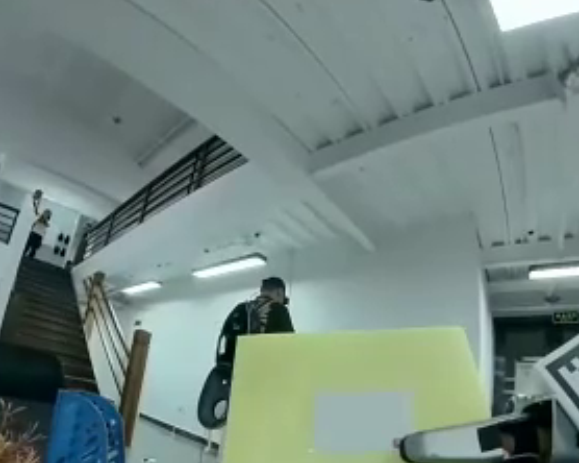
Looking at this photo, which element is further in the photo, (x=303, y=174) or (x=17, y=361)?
(x=303, y=174)

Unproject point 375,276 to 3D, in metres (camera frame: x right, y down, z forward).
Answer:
(0.819, 0.397, 3.029)

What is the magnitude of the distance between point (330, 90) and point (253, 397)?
1966 millimetres

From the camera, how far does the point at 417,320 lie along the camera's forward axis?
262.8 centimetres

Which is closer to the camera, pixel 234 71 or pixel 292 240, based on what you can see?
pixel 234 71

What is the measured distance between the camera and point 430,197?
2734 millimetres

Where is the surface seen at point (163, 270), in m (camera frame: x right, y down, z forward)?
(-1.930, 0.541, 4.594)

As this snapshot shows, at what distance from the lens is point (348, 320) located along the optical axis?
295.8cm

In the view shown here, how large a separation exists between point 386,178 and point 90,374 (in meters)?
3.804

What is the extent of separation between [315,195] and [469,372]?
223.8 centimetres

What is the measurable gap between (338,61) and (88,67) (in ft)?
14.932

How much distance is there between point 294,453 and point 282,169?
2.116 metres

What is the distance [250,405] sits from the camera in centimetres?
26.3

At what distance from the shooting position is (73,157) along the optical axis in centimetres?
581.9

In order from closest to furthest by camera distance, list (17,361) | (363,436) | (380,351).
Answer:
(363,436)
(380,351)
(17,361)

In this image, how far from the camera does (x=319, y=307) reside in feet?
10.481

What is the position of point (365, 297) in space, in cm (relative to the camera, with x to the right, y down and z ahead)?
(72.6, 58.9, 298.4)

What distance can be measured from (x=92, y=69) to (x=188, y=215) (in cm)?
339.5

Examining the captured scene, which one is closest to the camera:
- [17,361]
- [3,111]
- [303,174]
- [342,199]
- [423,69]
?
[17,361]

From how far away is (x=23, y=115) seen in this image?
4.740 meters

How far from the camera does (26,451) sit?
0.242 m

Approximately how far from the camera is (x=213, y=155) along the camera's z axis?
3593 millimetres
